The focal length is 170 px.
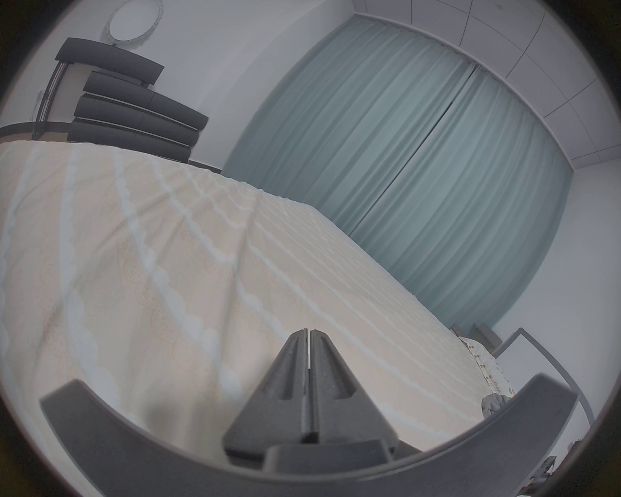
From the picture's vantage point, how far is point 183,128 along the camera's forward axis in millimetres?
1098

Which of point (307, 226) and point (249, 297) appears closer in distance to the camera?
point (249, 297)

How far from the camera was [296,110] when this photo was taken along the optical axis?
136.8 cm

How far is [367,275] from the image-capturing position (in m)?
0.57

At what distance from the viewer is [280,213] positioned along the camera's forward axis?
19.97 inches

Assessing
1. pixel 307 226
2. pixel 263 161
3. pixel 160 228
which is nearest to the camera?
pixel 160 228

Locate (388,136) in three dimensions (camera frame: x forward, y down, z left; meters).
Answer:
(1.140, -0.918, -0.641)

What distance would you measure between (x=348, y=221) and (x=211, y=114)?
166.8 cm

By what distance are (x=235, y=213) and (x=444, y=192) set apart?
4.815 ft

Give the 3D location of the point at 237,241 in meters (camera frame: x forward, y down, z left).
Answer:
(0.223, -0.010, 0.102)

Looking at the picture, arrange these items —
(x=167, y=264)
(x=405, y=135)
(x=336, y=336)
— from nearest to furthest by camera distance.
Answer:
(x=167, y=264) → (x=336, y=336) → (x=405, y=135)

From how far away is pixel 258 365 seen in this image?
0.11 m

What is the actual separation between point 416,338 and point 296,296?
38.7 centimetres

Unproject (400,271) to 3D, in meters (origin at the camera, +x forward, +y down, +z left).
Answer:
(1.250, 0.192, -0.730)

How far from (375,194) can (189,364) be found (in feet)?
4.61

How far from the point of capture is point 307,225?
60.7 cm

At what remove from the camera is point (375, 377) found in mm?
170

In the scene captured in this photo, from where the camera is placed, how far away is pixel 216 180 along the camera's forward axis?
1.217ft

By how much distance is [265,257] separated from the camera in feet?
0.80

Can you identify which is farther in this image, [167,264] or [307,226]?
[307,226]

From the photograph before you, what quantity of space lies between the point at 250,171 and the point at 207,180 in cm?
149.8

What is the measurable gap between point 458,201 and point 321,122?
1351mm

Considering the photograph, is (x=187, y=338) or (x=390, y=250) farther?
(x=390, y=250)
